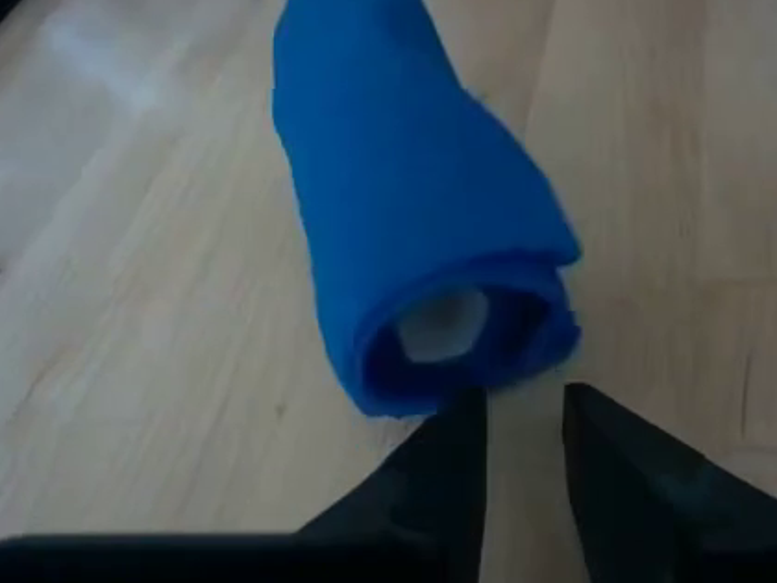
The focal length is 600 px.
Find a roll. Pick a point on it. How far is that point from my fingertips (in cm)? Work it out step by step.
Where the fingertips would meet: pixel (525, 413), depth ≈ 11.0 cm
Roll: pixel (439, 237), depth ≈ 9.5 cm
Forward = object depth - fingertip depth = 9.5 - 11.0 = -1.5 cm
Right of the fingertips ≈ -1.5 cm
Down from the fingertips ≈ -3.0 cm
Total distance = sqrt(forward^2 + right^2 + down^2) = sqrt((-1.5)^2 + (-1.5)^2 + (-3.0)^2) = 3.7 cm
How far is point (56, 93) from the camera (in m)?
0.263
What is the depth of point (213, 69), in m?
0.228
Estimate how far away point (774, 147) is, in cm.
12.9
